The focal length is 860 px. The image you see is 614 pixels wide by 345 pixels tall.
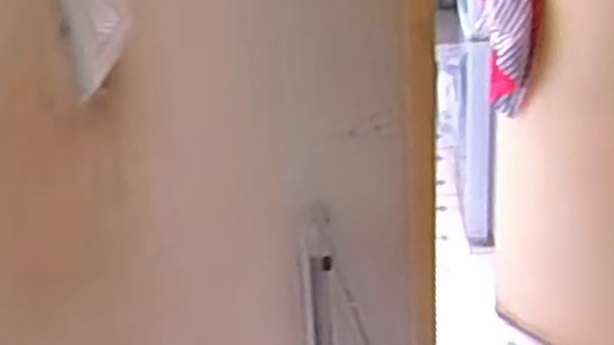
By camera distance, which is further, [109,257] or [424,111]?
[424,111]

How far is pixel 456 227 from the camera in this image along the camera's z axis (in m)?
2.589

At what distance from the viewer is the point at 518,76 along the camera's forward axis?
1.854 metres

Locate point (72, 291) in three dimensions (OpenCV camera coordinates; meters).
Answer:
(-0.130, 0.065, 0.480)

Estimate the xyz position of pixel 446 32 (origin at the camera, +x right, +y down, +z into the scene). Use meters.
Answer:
(0.464, -0.465, 2.821)

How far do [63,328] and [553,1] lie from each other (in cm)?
173.5

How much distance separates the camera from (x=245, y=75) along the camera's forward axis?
4.256 feet

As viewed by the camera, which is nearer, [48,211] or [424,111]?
[48,211]

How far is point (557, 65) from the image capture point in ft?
6.624

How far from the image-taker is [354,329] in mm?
1432

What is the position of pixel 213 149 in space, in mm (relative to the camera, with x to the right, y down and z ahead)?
(-145, -36, 1328)

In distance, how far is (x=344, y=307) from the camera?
1.423m

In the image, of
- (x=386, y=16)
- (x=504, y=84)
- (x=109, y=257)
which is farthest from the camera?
(x=504, y=84)

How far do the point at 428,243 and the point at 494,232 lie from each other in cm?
87.8

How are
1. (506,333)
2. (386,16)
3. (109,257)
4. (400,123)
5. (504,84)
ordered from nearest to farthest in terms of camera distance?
(109,257) → (386,16) → (400,123) → (504,84) → (506,333)

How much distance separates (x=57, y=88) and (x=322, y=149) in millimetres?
908

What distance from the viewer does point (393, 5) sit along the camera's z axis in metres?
1.229

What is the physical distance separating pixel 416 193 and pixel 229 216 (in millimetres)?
316

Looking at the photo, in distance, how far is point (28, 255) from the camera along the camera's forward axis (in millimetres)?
420

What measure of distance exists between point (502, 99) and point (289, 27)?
0.847m

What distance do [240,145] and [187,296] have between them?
0.258 metres

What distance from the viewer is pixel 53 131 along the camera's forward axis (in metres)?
0.438

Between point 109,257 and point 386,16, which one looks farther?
point 386,16
